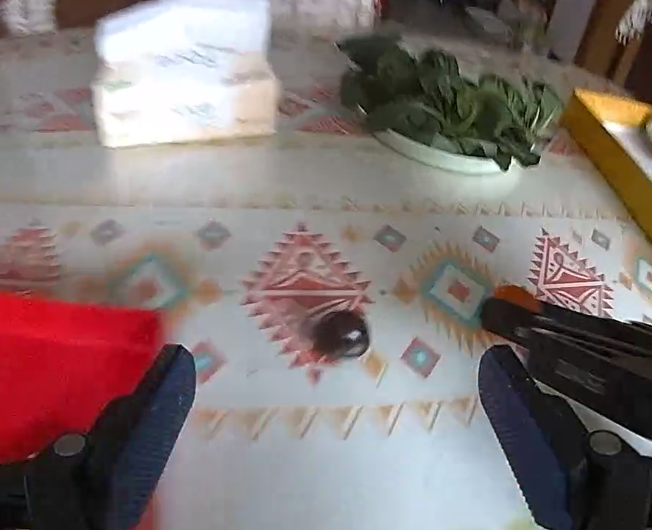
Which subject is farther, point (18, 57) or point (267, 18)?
point (18, 57)

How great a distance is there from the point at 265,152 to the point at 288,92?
4.10 inches

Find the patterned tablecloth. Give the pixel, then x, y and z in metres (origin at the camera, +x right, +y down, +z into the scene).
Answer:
[310,191], at (-0.011, -0.052, 0.316)

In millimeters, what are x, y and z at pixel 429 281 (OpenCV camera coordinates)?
(63, 11, 272)

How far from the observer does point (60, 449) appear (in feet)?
0.23

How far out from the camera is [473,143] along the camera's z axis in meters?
0.33

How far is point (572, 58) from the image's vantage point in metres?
2.39

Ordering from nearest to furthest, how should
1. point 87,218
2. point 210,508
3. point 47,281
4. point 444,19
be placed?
point 210,508
point 47,281
point 87,218
point 444,19

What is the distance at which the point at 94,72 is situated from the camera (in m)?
0.41

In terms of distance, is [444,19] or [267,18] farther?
[444,19]

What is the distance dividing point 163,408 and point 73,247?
205mm

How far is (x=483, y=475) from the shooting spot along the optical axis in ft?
0.64

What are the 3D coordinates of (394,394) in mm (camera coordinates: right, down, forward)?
(34, 66, 220)

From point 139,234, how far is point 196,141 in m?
0.11

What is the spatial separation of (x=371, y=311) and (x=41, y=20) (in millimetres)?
796

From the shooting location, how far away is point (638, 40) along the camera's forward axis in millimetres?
1300

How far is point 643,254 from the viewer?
317 millimetres

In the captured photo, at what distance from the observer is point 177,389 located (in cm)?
10.4
